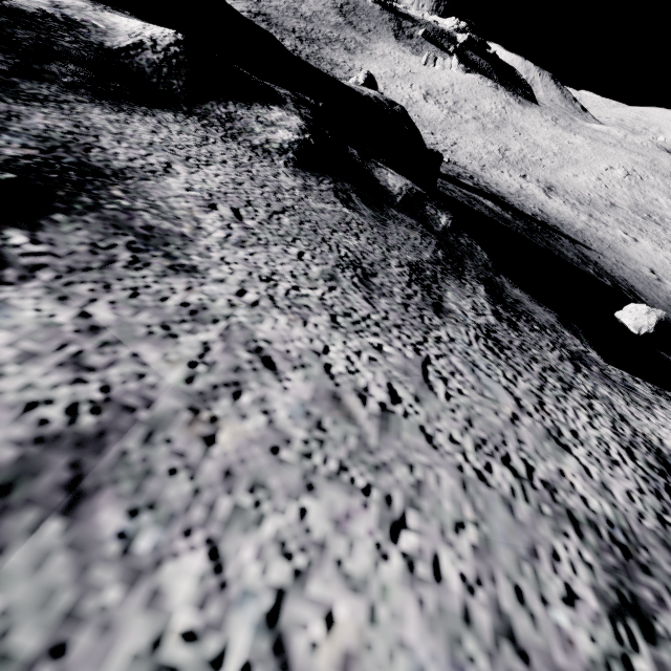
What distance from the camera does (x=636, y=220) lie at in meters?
32.2

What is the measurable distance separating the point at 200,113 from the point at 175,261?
1.85m

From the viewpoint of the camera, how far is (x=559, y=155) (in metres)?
45.2

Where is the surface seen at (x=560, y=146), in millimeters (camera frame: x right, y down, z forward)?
(32049, -26969, 47812)

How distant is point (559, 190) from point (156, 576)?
45.6 metres

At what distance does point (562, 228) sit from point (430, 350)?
26.7m

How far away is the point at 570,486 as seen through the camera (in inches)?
33.4

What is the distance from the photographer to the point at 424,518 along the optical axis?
2.14ft

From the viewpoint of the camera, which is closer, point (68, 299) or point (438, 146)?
point (68, 299)

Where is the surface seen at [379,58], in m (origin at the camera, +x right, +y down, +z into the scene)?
(8.95, -57.03, 69.00)

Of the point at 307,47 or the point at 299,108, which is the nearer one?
the point at 299,108

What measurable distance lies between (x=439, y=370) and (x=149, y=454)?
2.71ft

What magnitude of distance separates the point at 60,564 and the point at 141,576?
100 mm

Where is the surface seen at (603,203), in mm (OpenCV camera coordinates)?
(27995, -13751, 35062)

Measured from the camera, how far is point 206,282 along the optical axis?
1005mm

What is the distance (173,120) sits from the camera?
2.03 m

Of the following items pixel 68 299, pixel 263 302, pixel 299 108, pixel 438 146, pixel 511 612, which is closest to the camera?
pixel 511 612

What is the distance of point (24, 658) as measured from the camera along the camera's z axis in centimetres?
37

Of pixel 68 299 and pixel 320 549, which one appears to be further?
pixel 68 299

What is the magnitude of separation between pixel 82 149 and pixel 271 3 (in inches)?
3753

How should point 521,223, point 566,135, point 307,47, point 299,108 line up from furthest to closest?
point 307,47
point 566,135
point 521,223
point 299,108

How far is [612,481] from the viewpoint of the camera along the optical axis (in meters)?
0.93

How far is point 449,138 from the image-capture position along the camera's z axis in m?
42.3
